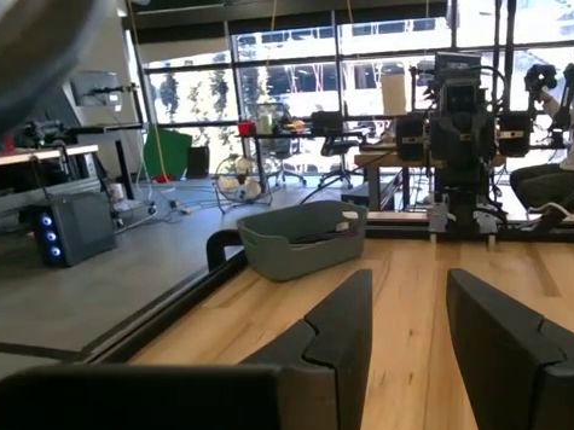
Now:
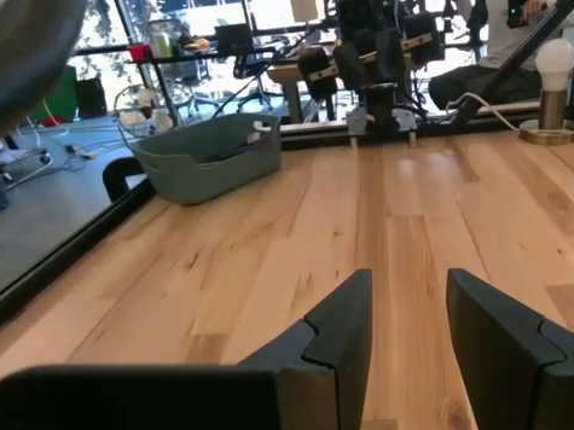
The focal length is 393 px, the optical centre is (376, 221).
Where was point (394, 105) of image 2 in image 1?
[476, 208]
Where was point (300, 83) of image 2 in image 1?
[381, 168]
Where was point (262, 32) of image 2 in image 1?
[352, 117]
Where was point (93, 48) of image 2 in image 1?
[209, 122]
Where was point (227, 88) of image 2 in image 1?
[312, 162]
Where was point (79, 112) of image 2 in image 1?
[186, 173]
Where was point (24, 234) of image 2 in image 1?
[120, 274]
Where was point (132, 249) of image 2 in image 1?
[223, 318]
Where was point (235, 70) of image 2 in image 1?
[323, 149]
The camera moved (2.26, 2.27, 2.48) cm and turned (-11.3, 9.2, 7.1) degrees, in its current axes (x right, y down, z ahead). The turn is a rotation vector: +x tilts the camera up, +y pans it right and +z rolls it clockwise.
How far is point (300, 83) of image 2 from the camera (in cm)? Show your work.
In image 1: (381, 168)
Lens distortion: small
With the camera's turn undone = (381, 168) rotated by (11.3, -9.2, -7.1) degrees = (304, 88)
Disparity in y = 88 - 83 = 5 px, too small to triangulate
Estimated depth ~ 197.8 cm
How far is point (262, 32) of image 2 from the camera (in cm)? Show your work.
In image 1: (352, 117)
Lens distortion: small
With the camera's turn undone = (352, 117) rotated by (11.3, -9.2, -7.1) degrees = (264, 33)
Disparity in x = 264 - 262 = 2 px, too small to triangulate
Estimated depth ~ 362.7 cm
